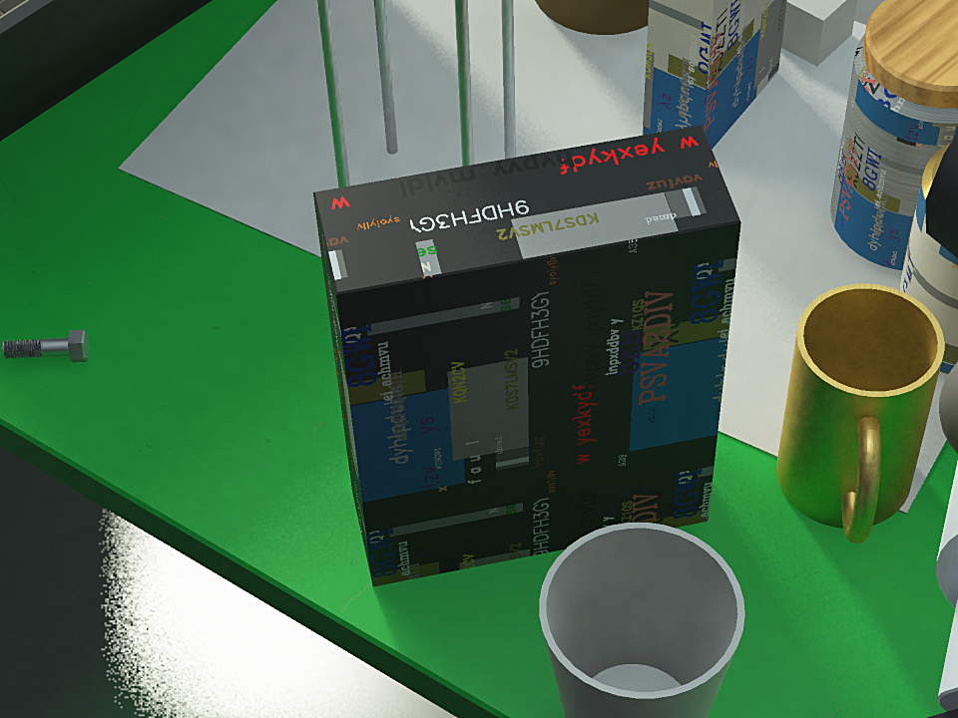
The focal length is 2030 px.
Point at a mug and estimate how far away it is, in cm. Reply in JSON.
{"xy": [855, 421], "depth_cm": 91.7}
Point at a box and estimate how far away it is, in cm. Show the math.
Position in the image: (530, 347)
Edges: (339, 390), (730, 322)
Span in pixels = sqrt((730 - 339)^2 + (390 - 322)^2) = 397 px
True span ≈ 17.0 cm
Depth = focal length * true span / span in pixels = 2030 * 17.0 / 397 = 86.9 cm
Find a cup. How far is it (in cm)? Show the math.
Position in the image: (640, 623)
Edges: (540, 620), (743, 620)
Span in pixels = 743 - 540 = 203 px
True span ≈ 8.5 cm
Depth = focal length * true span / span in pixels = 2030 * 8.5 / 203 = 85.0 cm
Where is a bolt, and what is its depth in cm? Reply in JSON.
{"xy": [50, 347], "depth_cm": 105.5}
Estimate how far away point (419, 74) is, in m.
1.190
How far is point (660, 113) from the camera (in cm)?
112.9
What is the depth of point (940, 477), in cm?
100.4
